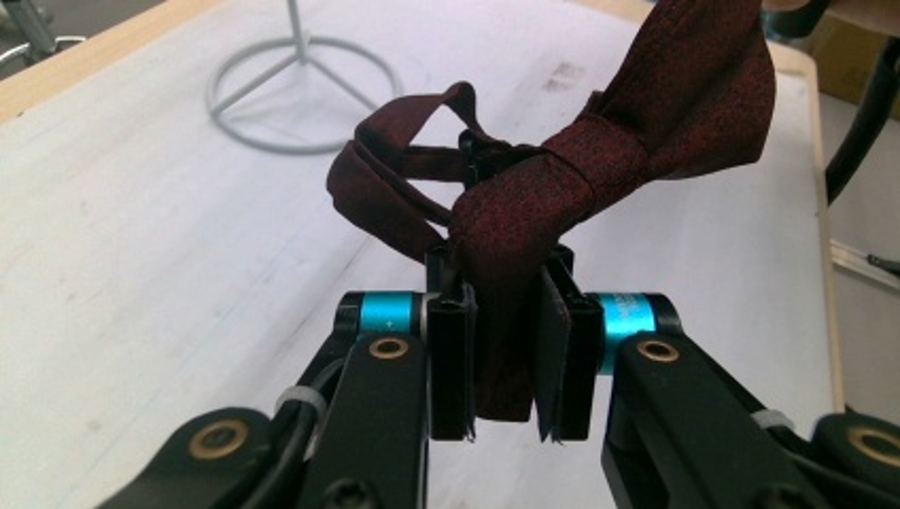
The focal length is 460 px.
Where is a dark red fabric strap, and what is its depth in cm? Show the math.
Pixel: (676, 121)
Edge pixels: (454, 263), (766, 49)
Size in pixels = √((766 − 454)² + (263 − 49)²) = 378 px
Real size ≈ 7.6 cm
Depth = focal length × real size / size in pixels = 460 × 7.6 / 378 = 9.2 cm
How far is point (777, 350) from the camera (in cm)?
25.7
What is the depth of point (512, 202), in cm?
8.7
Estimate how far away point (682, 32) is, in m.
0.087
